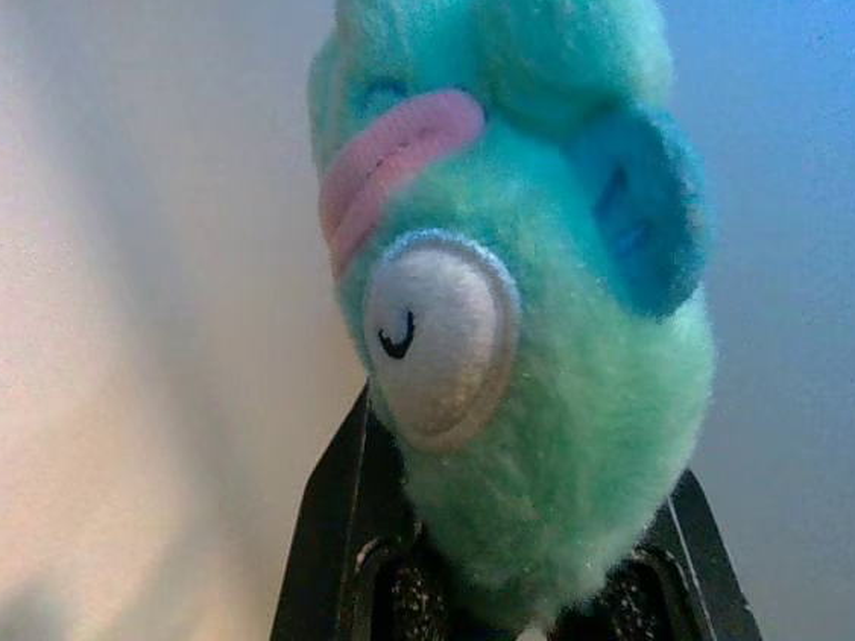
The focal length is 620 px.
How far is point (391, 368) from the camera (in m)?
0.062
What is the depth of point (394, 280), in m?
0.062
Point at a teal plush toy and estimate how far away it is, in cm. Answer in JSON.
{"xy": [512, 262], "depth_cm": 6.0}
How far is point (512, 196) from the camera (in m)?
0.061
